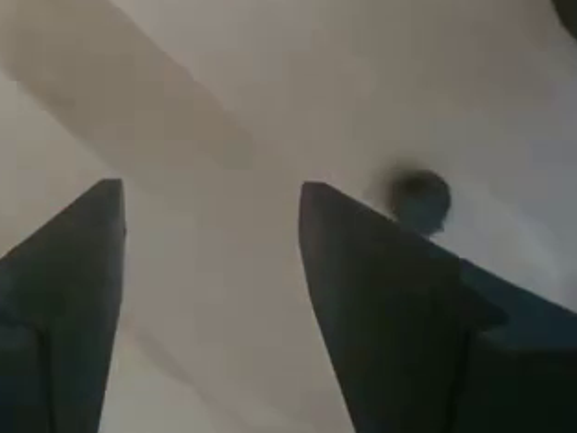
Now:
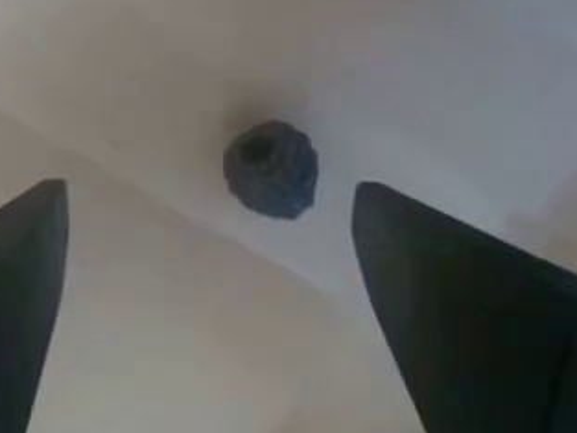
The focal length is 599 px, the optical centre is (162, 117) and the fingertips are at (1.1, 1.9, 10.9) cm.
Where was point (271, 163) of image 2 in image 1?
[422, 195]
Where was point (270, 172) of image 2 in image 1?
[420, 200]
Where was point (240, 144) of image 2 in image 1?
[403, 180]
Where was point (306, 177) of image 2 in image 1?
[442, 212]
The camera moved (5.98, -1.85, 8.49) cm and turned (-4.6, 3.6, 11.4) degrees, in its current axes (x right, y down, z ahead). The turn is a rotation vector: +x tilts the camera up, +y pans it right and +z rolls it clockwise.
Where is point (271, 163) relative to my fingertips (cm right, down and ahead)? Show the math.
Match in image 1: (422, 195)
Lens distortion: small
Corrected for the turn = (422, 195) rotated by (4.6, -3.6, -11.4) degrees = (383, 98)
Parallax in x = 383 - 271 = 112 px
Pixels from centre = 383 - 162 = 221 px
Depth = (focal length · move right - pixels from centre · move ahead) / parallax = (599 · 5.98 - 221 · 8.49) / 112 = (3582.02 - 1876.29) / 112 = 1705.73 / 112 = 15.2 cm
Right of the camera = (x - centre x) · depth / focal length = (271 - 162) · 15.2 / 599 = 2.8 cm
Down from the camera = (y - centre y) · depth / focal length = (163 - 117) · 15.2 / 599 = 1.2 cm
Offset = (right, down, depth) - fingertips = (2.8, 1.2, 15.2) - (1.1, 1.9, 10.9) = (1.7, -0.7, 4.3) cm
Between the fingers? no
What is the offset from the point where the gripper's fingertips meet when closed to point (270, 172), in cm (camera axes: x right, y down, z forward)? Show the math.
Match in image 1: (420, 200)
Lens distortion: small
Corrected for the turn = (420, 200) rotated by (4.6, -3.6, -11.4) degrees = (382, 103)
Parallax in x = 382 - 270 = 112 px
Pixels from centre = 382 - 162 = 220 px
Depth = (focal length · move right - pixels from centre · move ahead) / parallax = (599 · 5.98 - 220 · 8.49) / 112 = (3582.02 - 1867.8) / 112 = 1714.22 / 112 = 15.3 cm
Right of the camera = (x - centre x) · depth / focal length = (270 - 162) · 15.3 / 599 = 2.8 cm
Down from the camera = (y - centre y) · depth / focal length = (172 - 117) · 15.3 / 599 = 1.4 cm
Offset = (right, down, depth) - fingertips = (2.8, 1.4, 15.3) - (1.1, 1.9, 10.9) = (1.7, -0.5, 4.4) cm
Between the fingers? no
